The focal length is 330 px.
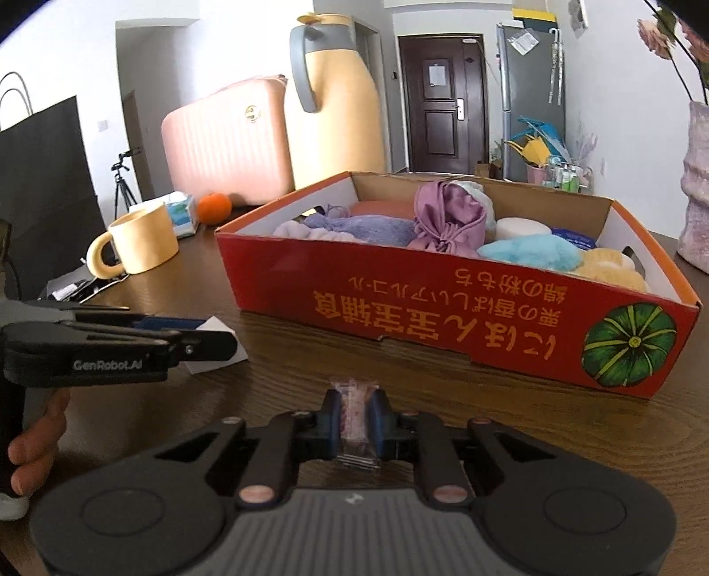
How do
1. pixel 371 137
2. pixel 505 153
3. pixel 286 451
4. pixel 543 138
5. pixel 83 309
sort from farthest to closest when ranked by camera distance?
pixel 505 153 > pixel 543 138 > pixel 371 137 > pixel 83 309 > pixel 286 451

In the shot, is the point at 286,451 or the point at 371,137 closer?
the point at 286,451

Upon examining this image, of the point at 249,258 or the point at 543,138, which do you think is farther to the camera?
the point at 543,138

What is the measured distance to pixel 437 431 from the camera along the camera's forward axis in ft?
0.28

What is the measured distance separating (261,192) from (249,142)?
0.09 metres

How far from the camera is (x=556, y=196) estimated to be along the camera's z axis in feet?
0.95

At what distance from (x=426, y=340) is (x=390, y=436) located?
0.11 m

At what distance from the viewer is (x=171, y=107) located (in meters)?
2.78

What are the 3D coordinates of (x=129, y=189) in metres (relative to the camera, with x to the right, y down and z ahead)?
(-1.776, -1.028, 1.988)

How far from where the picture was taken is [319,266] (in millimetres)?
199

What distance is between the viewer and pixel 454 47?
3.10 meters

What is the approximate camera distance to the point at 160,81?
259.9 centimetres

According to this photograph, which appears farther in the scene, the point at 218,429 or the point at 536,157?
the point at 536,157

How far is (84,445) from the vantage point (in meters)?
0.15

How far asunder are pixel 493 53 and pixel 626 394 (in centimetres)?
470.7

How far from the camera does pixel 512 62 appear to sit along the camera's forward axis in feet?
6.10

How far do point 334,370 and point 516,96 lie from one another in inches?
117.39

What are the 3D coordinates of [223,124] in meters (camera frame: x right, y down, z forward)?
(-0.228, -0.338, 0.462)

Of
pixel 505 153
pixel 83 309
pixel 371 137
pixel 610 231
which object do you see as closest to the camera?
pixel 83 309

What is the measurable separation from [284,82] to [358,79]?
0.17 m

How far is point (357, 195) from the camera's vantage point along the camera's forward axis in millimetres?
399

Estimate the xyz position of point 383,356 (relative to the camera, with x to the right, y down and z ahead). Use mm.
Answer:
(17, 23, 206)

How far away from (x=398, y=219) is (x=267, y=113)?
318 millimetres
